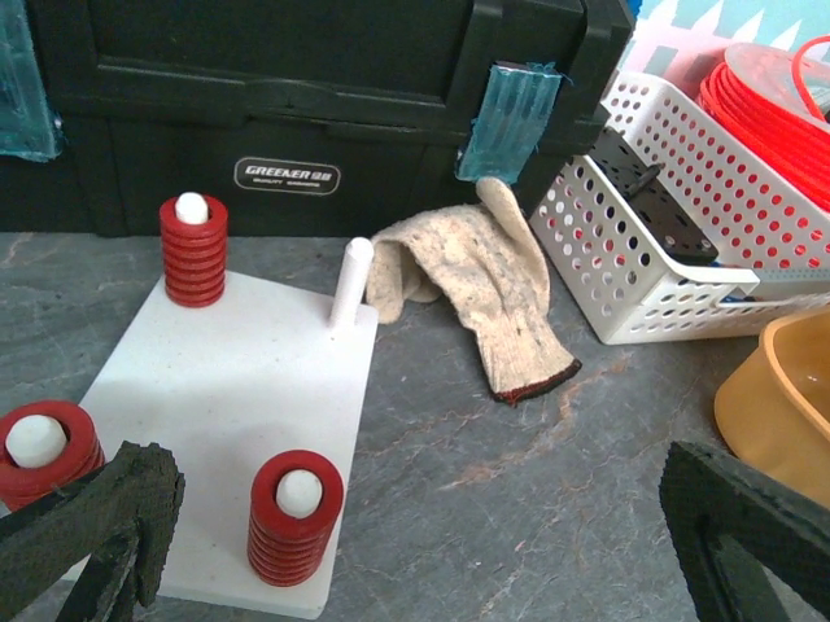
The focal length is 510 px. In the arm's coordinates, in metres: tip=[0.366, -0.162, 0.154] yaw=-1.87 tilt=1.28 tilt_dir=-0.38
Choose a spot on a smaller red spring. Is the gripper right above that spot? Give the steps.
Smaller red spring: pixel (287, 544)
Spot straight below the gripper: below the picture
Gap right in the picture ≈ -0.026 m
Gap up in the picture ≈ 0.021 m
Picture right, in the arm's axes = (cos(yaw), sin(yaw)) = (cos(-1.87), sin(-1.87)) = (-0.295, -0.956)
Picture up, in the arm's axes = (-sin(yaw), cos(yaw)) = (0.956, -0.295)
Move = gap right × picture right + gap up × picture up = -0.026 × (-0.295, -0.956) + 0.021 × (0.956, -0.295) = (0.028, 0.019) m
New position = tip + move = (0.366, -0.162) + (0.028, 0.019) = (0.394, -0.143) m
Distance to move = √(0.028² + 0.019²) = 0.034 m
Lined up (within 0.02 m)? 0.034 ≥ 0.02, so no
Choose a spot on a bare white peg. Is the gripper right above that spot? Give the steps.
Bare white peg: pixel (358, 255)
Spot straight below the gripper: below the picture
Gap right in the picture ≈ -0.019 m
Gap up in the picture ≈ 0.150 m
Picture right, in the arm's axes = (cos(yaw), sin(yaw)) = (cos(-1.87), sin(-1.87)) = (-0.295, -0.956)
Picture up, in the arm's axes = (-sin(yaw), cos(yaw)) = (0.956, -0.295)
Move = gap right × picture right + gap up × picture up = -0.019 × (-0.295, -0.956) + 0.150 × (0.956, -0.295) = (0.149, -0.026) m
New position = tip + move = (0.366, -0.162) + (0.149, -0.026) = (0.515, -0.188) m
Distance to move = √(0.149² + (-0.026)²) = 0.151 m
Lined up (within 0.02 m)? 0.151 ≥ 0.02, so no
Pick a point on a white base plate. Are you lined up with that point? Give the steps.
White base plate: pixel (240, 381)
Spot straight below the gripper: below the picture
Gap right in the picture ≈ -0.065 m
Gap up in the picture ≈ 0.111 m
Picture right, in the arm's axes = (cos(yaw), sin(yaw)) = (cos(-1.87), sin(-1.87)) = (-0.295, -0.956)
Picture up, in the arm's axes = (-sin(yaw), cos(yaw)) = (0.956, -0.295)
Move = gap right × picture right + gap up × picture up = -0.065 × (-0.295, -0.956) + 0.111 × (0.956, -0.295) = (0.125, 0.029) m
New position = tip + move = (0.366, -0.162) + (0.125, 0.029) = (0.491, -0.133) m
Distance to move = √(0.125² + 0.029²) = 0.128 m
Lined up (within 0.02 m)? 0.128 ≥ 0.02, so no
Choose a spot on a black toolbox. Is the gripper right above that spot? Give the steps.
Black toolbox: pixel (320, 115)
Spot straight below the gripper: below the picture
Gap right in the picture ≈ -0.051 m
Gap up in the picture ≈ 0.216 m
Picture right, in the arm's axes = (cos(yaw), sin(yaw)) = (cos(-1.87), sin(-1.87)) = (-0.295, -0.956)
Picture up, in the arm's axes = (-sin(yaw), cos(yaw)) = (0.956, -0.295)
Move = gap right × picture right + gap up × picture up = -0.051 × (-0.295, -0.956) + 0.216 × (0.956, -0.295) = (0.222, -0.015) m
New position = tip + move = (0.366, -0.162) + (0.222, -0.015) = (0.588, -0.177) m
Distance to move = √(0.222² + (-0.015)²) = 0.223 m
Lined up (within 0.02 m)? 0.223 ≥ 0.02, so no
